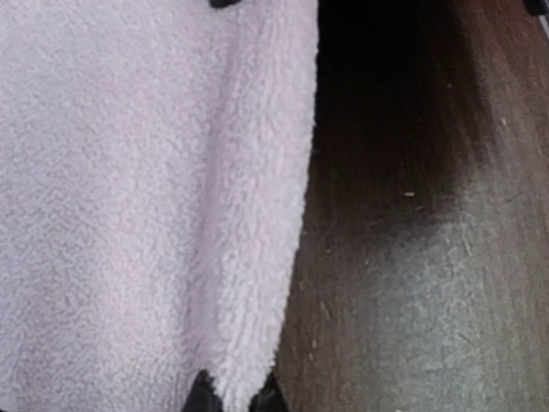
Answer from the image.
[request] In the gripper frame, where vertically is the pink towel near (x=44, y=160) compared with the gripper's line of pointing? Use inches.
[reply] 1 in up
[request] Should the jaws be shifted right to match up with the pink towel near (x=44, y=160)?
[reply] no
